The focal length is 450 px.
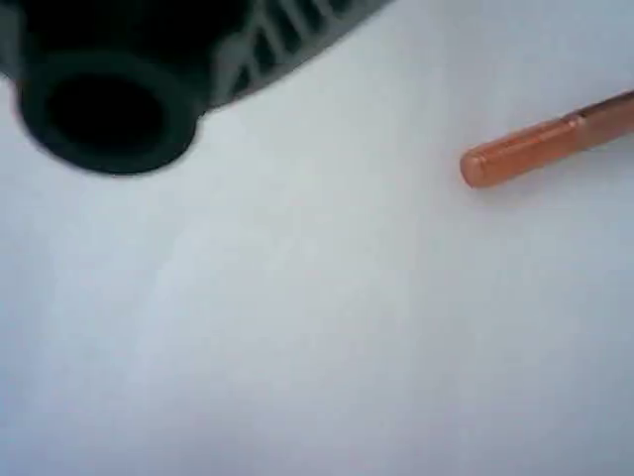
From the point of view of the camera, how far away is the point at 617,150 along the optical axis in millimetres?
211

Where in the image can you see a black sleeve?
(104, 110)

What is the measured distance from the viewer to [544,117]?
0.684ft

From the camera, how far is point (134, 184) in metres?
0.226

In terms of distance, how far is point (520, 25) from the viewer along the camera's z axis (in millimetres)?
199
